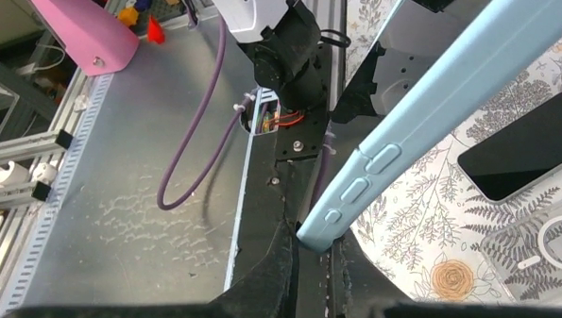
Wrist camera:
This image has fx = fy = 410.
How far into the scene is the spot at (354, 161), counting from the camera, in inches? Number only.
3.5
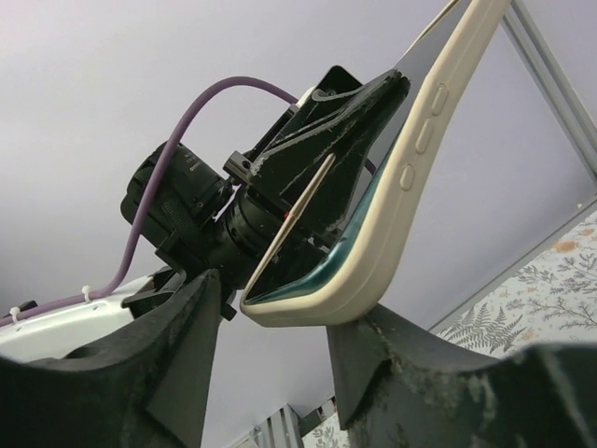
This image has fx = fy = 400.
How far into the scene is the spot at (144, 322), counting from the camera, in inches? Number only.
3.7
